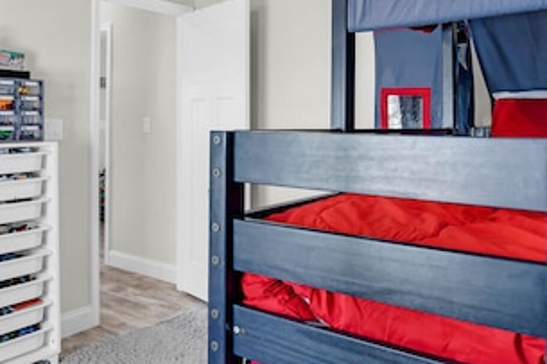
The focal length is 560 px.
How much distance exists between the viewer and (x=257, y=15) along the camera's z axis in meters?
3.58

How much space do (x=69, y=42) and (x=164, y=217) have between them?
5.09 ft

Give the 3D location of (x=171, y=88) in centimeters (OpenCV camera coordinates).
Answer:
(-77, -70, 411)

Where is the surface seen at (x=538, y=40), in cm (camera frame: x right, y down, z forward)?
(117, -63, 246)

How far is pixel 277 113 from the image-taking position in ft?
11.7

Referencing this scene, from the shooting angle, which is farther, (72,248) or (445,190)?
(72,248)

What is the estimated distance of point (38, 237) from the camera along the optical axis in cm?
280

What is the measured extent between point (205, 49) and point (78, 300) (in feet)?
5.75

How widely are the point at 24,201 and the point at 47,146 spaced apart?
0.96ft

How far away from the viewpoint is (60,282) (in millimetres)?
3115

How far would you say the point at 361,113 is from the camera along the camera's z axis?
318 cm

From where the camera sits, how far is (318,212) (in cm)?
149

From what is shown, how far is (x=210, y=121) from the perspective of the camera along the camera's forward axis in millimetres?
3719

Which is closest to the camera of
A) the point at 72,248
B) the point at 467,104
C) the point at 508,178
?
the point at 508,178

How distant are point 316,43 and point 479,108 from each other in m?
1.05

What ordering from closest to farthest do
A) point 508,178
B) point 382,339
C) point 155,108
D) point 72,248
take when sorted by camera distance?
point 508,178 → point 382,339 → point 72,248 → point 155,108

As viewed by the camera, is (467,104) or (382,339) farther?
(467,104)

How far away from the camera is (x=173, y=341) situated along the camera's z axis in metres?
3.20

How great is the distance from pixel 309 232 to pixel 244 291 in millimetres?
251

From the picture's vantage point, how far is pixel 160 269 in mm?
4297

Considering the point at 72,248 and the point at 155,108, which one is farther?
the point at 155,108

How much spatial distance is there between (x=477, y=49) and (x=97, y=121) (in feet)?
7.06

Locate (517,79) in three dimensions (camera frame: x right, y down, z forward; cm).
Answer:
(111, -47, 255)
